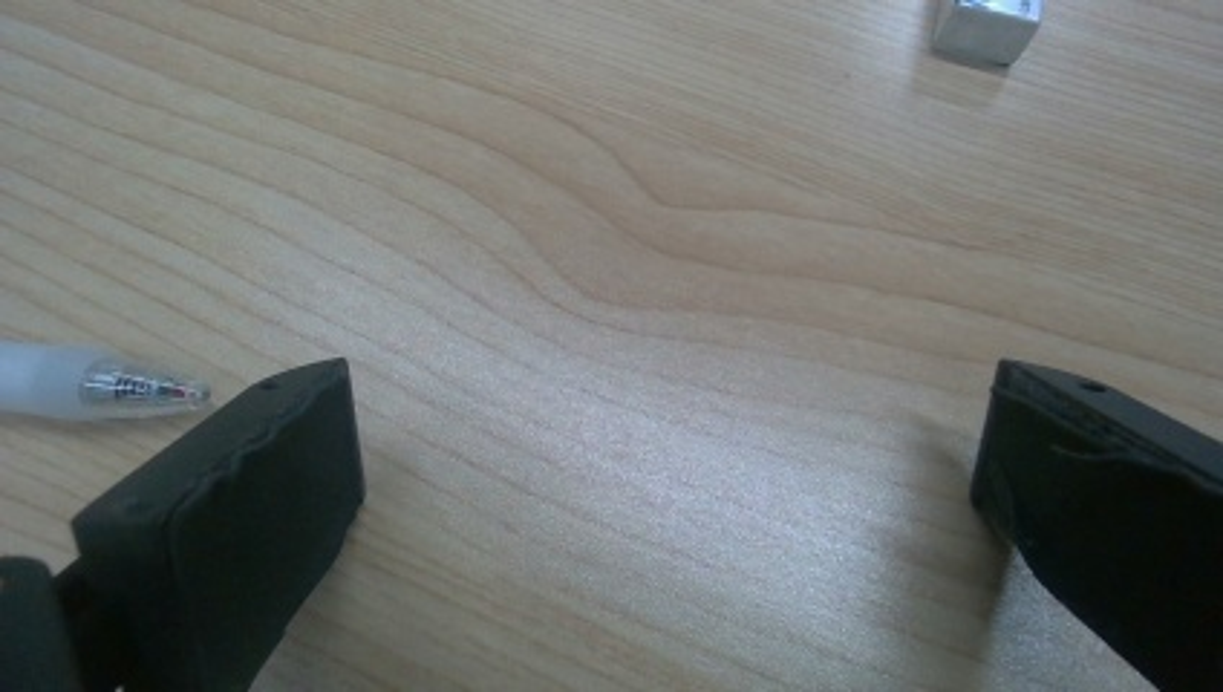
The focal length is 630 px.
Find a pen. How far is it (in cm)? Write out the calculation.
Pixel: (99, 384)
Opposite edges: (101, 419), (106, 353)
Span in pixels = sqrt((106 - 101)**2 + (419 - 353)**2) = 66 px
Physical span ~ 1.0 cm
Depth = focal length * physical span / span in pixels = 630 * 1.0 / 66 = 9.5 cm
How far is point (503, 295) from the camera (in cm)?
11.2
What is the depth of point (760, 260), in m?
0.115
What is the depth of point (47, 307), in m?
0.111
